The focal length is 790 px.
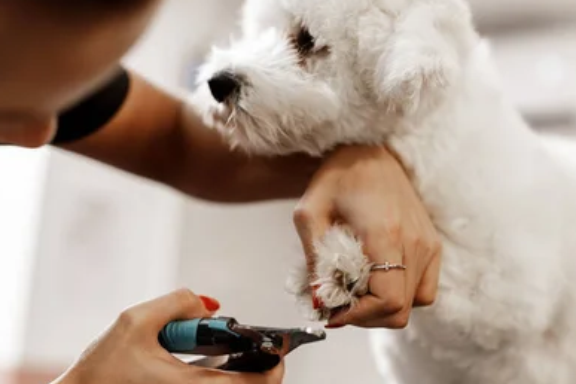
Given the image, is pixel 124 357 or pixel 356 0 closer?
pixel 124 357

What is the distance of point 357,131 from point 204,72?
0.42ft

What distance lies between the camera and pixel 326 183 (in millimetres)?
580

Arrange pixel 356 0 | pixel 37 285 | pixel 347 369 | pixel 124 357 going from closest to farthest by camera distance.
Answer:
1. pixel 124 357
2. pixel 356 0
3. pixel 37 285
4. pixel 347 369

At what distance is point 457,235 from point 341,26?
0.19m

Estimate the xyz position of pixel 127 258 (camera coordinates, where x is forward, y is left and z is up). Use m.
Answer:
(2.12, 0.43, -0.18)

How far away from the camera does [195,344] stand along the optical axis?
1.70ft

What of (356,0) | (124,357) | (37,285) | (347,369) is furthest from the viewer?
(347,369)

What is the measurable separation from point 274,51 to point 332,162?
96mm

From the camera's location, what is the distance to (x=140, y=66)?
2.15m

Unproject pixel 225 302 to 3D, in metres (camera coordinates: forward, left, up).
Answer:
(2.30, 0.18, -0.32)

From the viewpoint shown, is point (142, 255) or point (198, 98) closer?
point (198, 98)

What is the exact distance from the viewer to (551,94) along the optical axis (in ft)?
7.21

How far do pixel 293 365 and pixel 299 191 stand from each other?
6.30 feet

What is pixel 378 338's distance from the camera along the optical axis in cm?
70

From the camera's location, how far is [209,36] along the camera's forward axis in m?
2.34

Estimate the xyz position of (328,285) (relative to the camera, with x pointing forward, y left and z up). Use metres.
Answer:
(0.53, -0.03, -0.06)

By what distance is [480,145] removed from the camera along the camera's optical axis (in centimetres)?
64

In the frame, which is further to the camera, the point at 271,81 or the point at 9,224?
the point at 9,224

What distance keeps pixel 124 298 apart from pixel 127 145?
1394mm

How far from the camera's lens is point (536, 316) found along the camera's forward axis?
609 mm

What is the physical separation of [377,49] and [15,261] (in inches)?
58.8

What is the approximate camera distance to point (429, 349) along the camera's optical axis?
2.12 ft
